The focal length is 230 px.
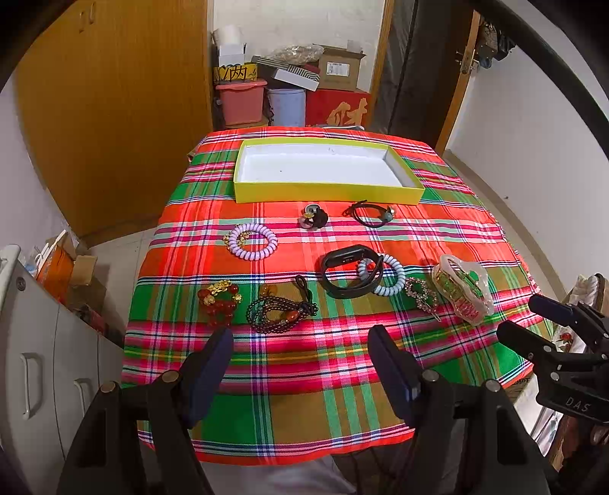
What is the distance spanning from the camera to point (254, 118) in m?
0.919

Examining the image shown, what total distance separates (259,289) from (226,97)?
96.2cm

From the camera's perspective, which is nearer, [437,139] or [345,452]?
[345,452]

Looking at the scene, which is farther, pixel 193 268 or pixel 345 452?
pixel 193 268

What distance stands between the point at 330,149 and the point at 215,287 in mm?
335

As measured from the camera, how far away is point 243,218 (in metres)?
0.286

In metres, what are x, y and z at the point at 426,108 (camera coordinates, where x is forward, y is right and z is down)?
(1.562, 1.141, -1.441)

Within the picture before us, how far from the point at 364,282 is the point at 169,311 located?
0.635 ft

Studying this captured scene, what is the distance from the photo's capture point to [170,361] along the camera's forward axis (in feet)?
0.572

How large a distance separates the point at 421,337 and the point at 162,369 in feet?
0.817

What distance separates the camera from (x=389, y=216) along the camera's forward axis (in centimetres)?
29.7

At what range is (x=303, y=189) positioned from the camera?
298mm

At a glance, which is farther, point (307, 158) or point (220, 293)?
point (307, 158)

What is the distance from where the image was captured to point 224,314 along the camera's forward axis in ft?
0.676

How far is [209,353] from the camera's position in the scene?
0.285ft

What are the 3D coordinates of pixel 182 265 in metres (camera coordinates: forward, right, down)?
(0.237, -0.133, -0.001)

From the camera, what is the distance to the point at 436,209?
33.8 centimetres

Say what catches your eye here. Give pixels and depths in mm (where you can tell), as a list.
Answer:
- black band (350, 270)
- purple coil bracelet (251, 235)
- grey cabinet (34, 343)
- wooden wardrobe (114, 95)
- empty yellow box (327, 188): 297 mm
- black hair tie (371, 213)
